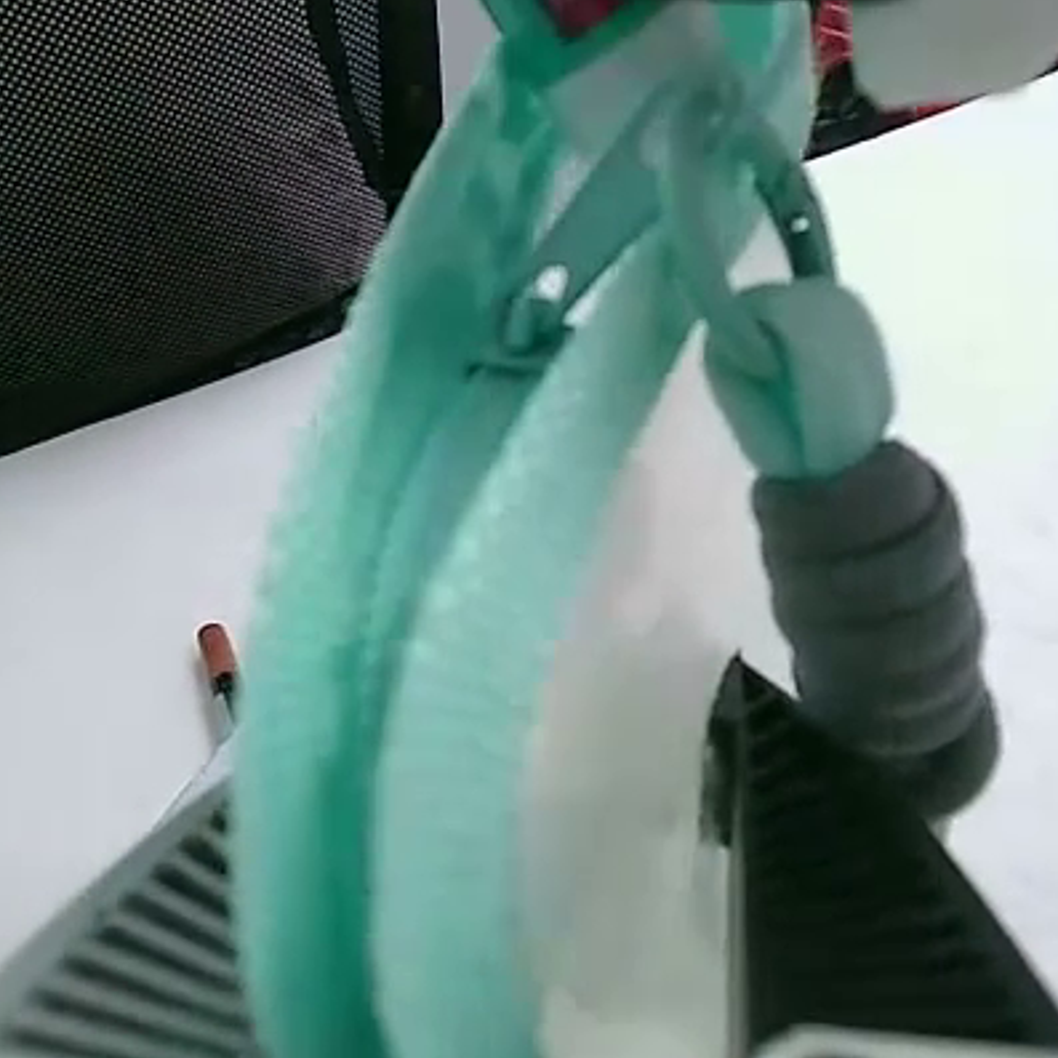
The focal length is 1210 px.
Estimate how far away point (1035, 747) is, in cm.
34.3
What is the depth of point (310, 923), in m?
0.12
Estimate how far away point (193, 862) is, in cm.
13.8
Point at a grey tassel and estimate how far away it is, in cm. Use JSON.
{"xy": [875, 600], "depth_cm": 14.3}
